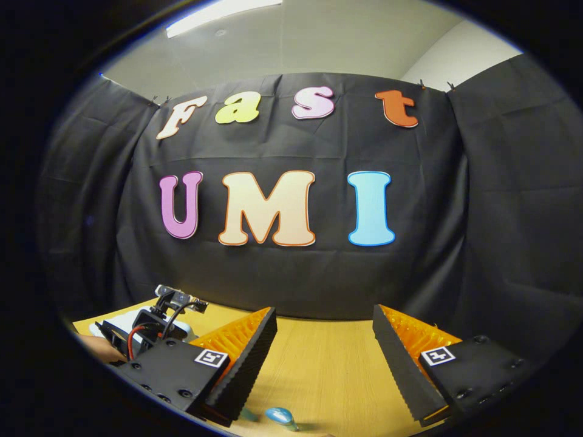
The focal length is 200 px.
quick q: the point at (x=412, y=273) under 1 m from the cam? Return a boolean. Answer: True
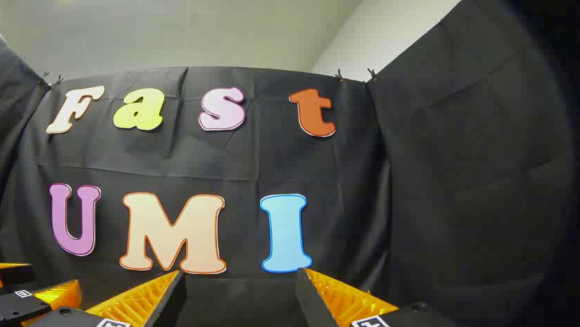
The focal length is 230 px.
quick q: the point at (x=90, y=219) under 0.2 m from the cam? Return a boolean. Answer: False
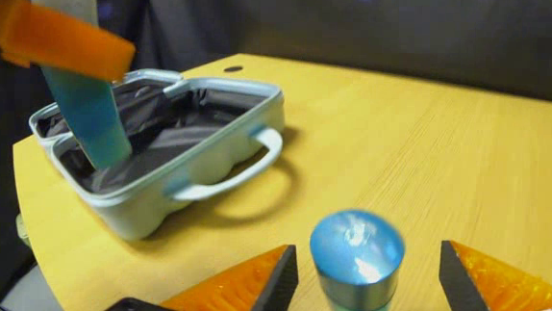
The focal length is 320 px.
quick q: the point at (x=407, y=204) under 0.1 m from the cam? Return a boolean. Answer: False
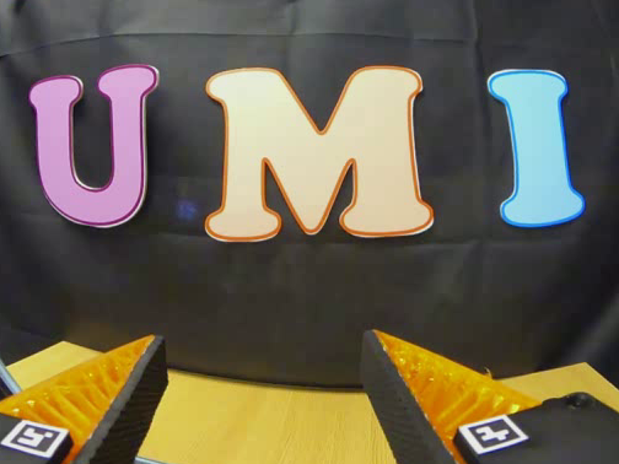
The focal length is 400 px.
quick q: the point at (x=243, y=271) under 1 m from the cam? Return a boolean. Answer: True
